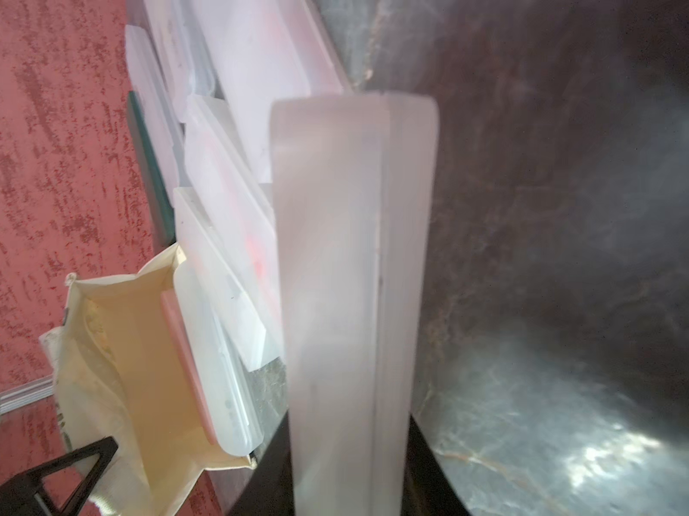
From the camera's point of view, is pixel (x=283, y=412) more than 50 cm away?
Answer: no
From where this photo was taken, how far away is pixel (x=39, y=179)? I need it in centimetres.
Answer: Estimated at 48.5 cm.
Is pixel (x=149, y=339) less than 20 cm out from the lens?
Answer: no
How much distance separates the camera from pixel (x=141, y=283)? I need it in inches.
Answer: It's about 15.5 in away.
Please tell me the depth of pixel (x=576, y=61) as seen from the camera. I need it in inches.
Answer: That's 3.0 in.
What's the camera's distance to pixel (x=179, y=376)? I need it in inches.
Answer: That's 17.7 in.
